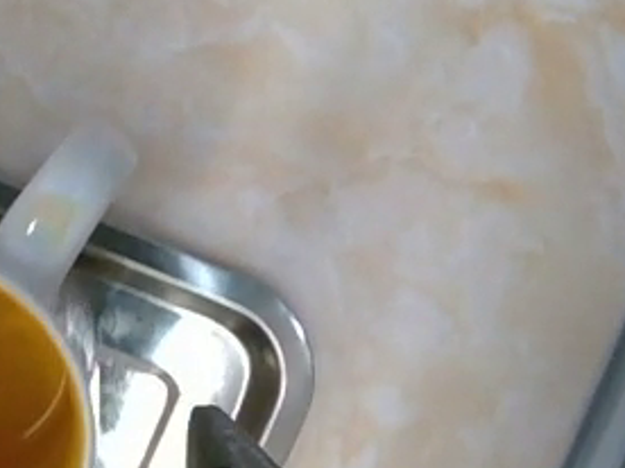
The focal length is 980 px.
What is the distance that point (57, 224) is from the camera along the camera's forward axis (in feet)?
0.753

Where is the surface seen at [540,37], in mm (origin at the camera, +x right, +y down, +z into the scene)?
(75, -67, 362)

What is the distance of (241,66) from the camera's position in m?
0.340

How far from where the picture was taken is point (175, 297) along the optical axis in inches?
13.25

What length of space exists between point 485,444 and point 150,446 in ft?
0.393

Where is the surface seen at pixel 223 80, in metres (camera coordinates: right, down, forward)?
(-0.032, -0.052, 0.339)

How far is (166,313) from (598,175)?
0.158 metres

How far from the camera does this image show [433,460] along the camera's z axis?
0.362 m

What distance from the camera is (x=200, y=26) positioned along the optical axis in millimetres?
337

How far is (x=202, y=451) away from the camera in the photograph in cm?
12.6

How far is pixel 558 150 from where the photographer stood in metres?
0.365

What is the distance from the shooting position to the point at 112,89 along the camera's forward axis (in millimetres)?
331

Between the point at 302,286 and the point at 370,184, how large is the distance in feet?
0.138

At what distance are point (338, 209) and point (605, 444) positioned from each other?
0.137 metres

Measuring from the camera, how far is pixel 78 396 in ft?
0.723

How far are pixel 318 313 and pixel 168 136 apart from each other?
0.081 metres

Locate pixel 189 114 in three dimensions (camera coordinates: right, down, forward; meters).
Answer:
(-0.043, -0.041, 0.337)
